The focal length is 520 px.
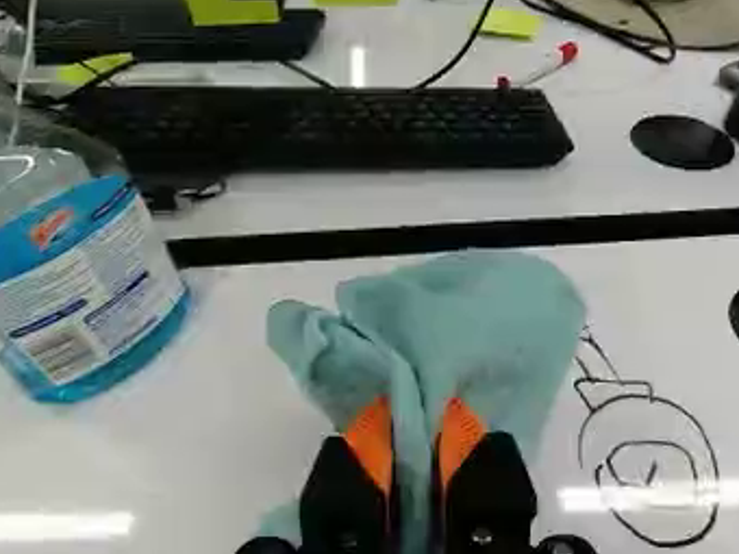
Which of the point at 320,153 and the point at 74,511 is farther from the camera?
the point at 320,153

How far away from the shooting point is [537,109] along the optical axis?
474 millimetres

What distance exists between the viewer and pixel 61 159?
26.1 cm

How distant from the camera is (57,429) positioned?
0.986 ft

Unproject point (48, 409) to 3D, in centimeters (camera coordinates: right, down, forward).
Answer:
(-18.6, 7.8, 31.1)

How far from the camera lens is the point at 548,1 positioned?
0.686m

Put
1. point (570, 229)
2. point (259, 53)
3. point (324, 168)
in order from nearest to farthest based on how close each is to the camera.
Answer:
point (570, 229)
point (324, 168)
point (259, 53)

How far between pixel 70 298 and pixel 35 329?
22mm

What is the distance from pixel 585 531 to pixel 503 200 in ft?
0.863

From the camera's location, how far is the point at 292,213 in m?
0.425

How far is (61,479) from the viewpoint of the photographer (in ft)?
0.909

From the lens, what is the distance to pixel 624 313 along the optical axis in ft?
1.106

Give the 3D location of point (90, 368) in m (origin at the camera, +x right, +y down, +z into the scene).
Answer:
(-0.157, 0.052, 0.302)

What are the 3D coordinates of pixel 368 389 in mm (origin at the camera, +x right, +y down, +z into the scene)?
(0, 34, 152)

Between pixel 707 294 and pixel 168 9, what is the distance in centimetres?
67.8

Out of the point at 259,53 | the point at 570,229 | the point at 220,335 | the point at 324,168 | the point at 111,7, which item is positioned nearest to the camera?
the point at 220,335

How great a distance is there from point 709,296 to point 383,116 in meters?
0.296

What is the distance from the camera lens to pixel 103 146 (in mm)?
286

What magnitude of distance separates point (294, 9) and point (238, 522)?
62.7 cm

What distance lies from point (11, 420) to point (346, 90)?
37.2 centimetres

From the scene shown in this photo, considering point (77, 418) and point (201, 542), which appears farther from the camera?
point (77, 418)

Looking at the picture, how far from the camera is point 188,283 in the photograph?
38.2 cm
